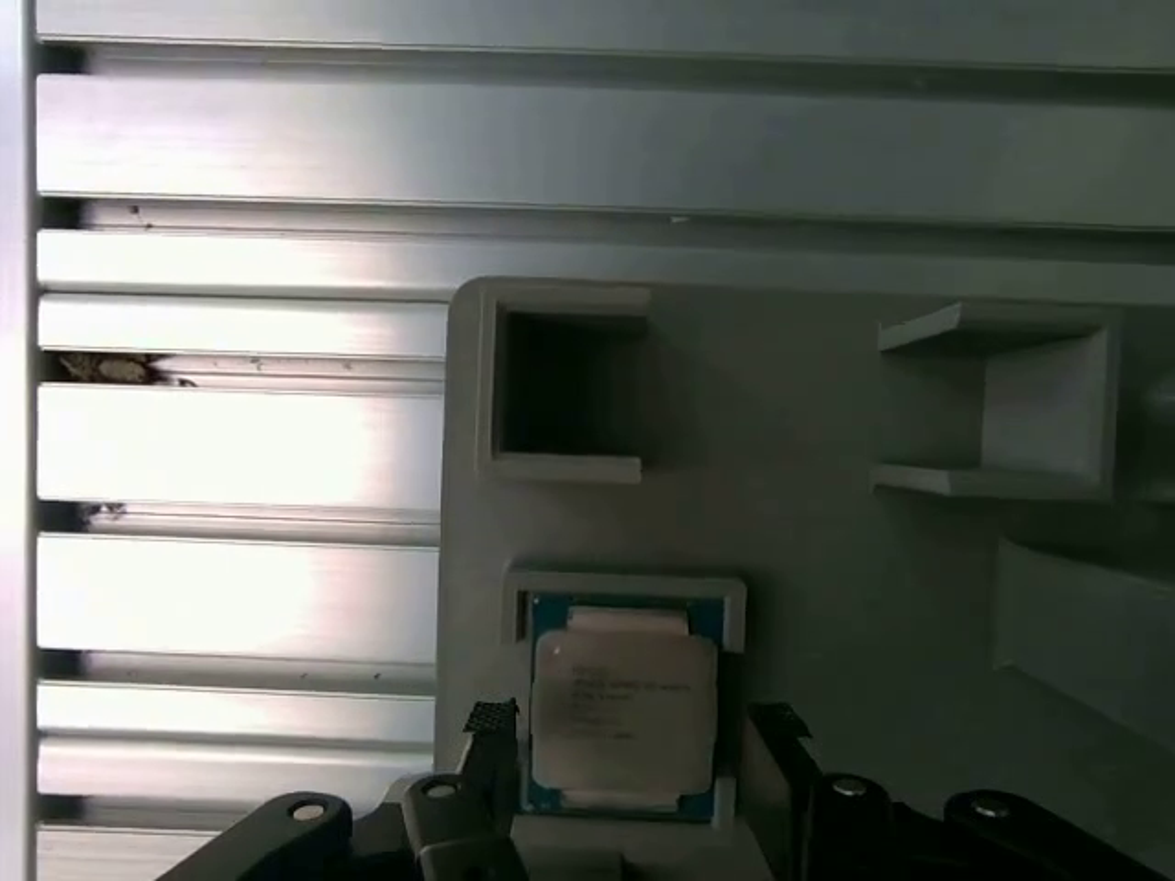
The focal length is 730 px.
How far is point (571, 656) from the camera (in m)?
0.17
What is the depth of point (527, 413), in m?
0.18
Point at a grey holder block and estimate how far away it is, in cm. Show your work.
Location: (1047, 395)
Edge pixels: (992, 496), (1000, 305)
Size in the image = √((1000 − 992)² + (496 − 305)²) = 191 px
Physical size ≈ 3.8 cm
Depth = focal length × physical size ÷ size in the image = 730 × 3.8 ÷ 191 = 14.5 cm
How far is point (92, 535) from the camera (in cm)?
19.0
